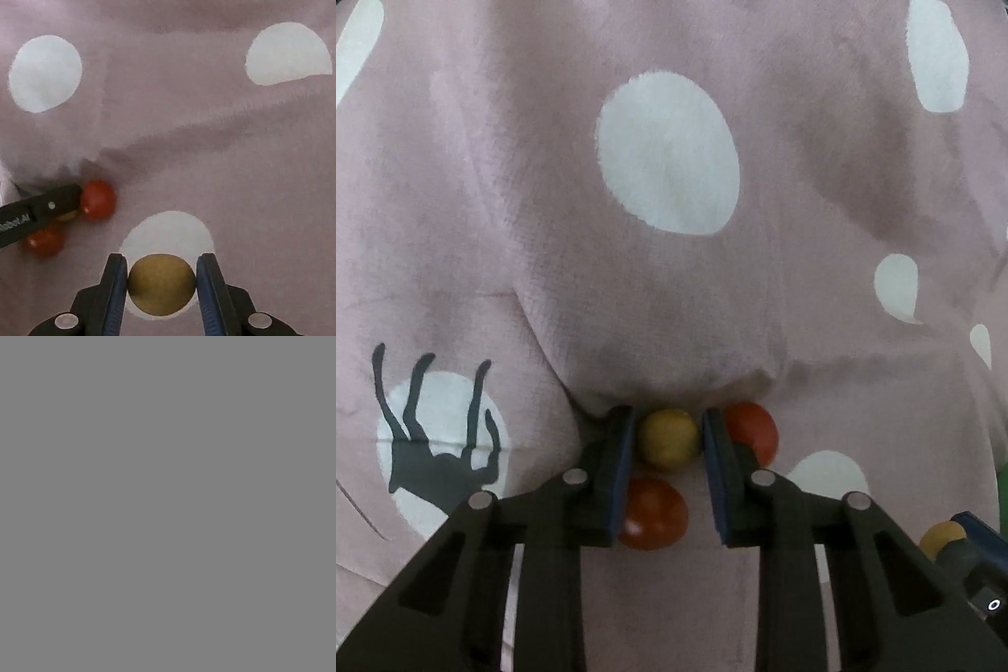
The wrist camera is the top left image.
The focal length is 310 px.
From the image, the width of the red fruit at (99, 200) is estimated at 26 millimetres.
The distance between the lens and the red fruit at (99, 200) is 215 millimetres.
